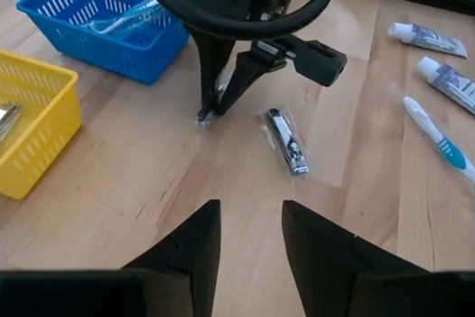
Which side edge of the frame is the white toothpaste tube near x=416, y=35 farthest from: left or right? left
If the camera image were mistakenly flipped horizontally, would the white toothpaste tube appear to the right or left of the gripper? left
